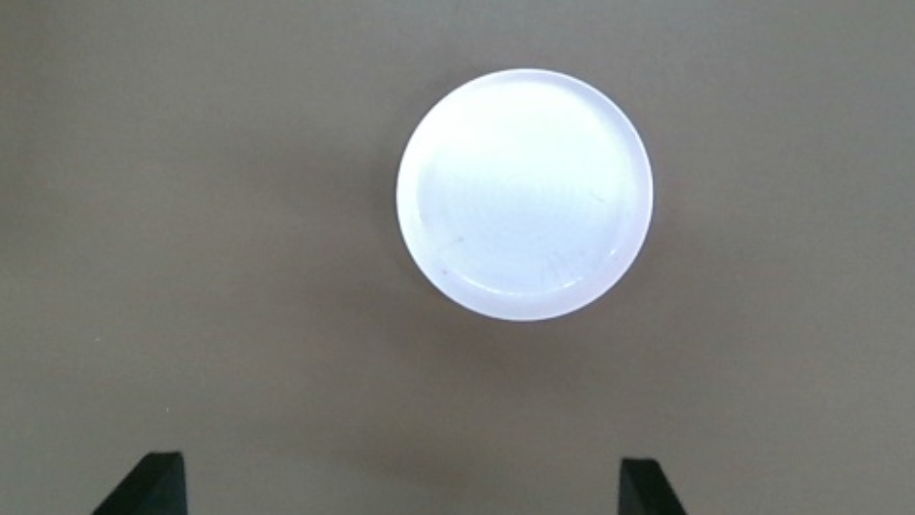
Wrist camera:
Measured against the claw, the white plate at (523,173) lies right.
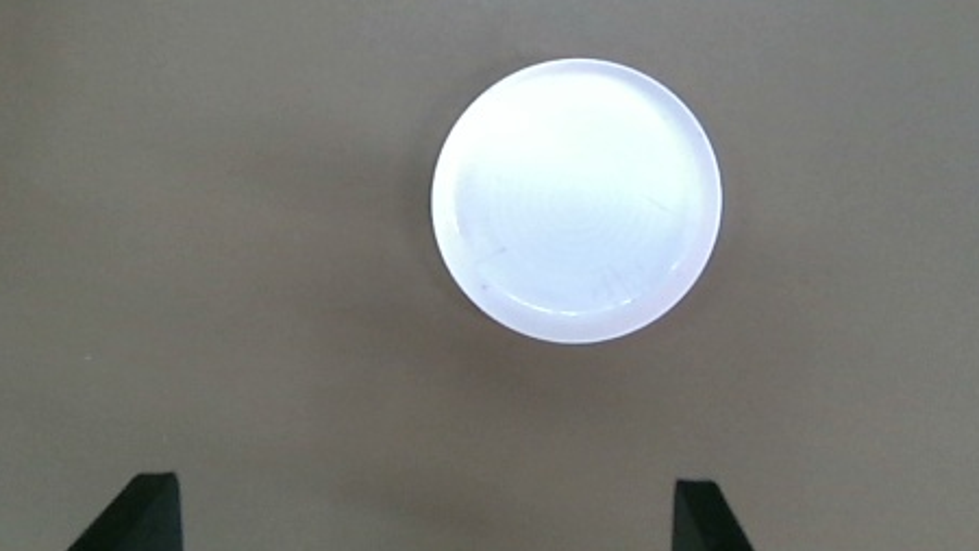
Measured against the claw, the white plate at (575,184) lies right.
